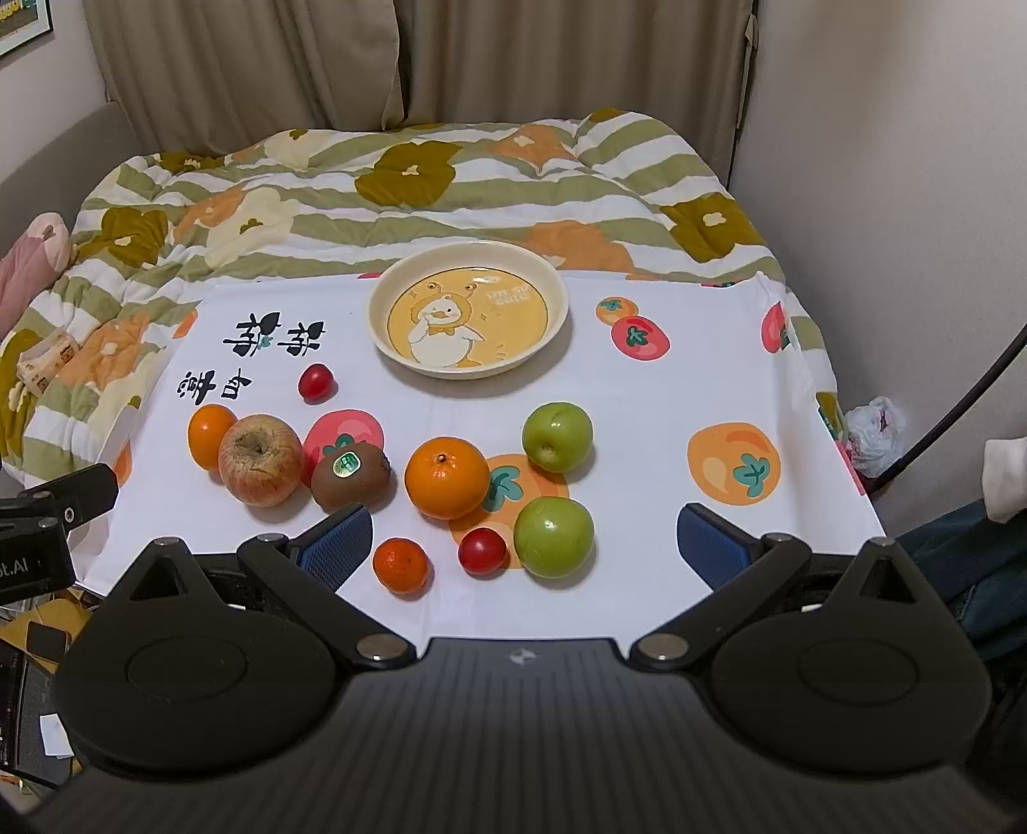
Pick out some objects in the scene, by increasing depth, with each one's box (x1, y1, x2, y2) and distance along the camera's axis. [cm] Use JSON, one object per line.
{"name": "orange fruit", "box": [372, 538, 430, 595], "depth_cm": 29.5}
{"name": "green apple", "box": [514, 497, 594, 579], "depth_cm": 29.7}
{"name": "small red fruit", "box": [458, 527, 507, 575], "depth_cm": 31.1}
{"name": "red yellow apple", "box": [218, 414, 304, 507], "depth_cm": 31.4}
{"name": "orange fruit", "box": [404, 437, 490, 520], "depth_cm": 32.2}
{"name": "brown kiwi", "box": [311, 441, 392, 514], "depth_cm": 33.2}
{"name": "orange fruit", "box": [187, 404, 237, 471], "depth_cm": 33.8}
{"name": "green apple", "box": [522, 402, 593, 473], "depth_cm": 34.5}
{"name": "orange fruit", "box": [449, 454, 570, 568], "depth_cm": 36.9}
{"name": "small red fruit", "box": [298, 363, 334, 402], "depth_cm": 40.7}
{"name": "clear plastic bag", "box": [845, 396, 906, 477], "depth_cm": 69.6}
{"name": "floral striped blanket", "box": [0, 109, 843, 486], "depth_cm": 91.9}
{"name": "beige curtain", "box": [83, 0, 403, 155], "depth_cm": 107.8}
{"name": "beige curtain", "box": [396, 0, 752, 180], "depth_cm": 113.5}

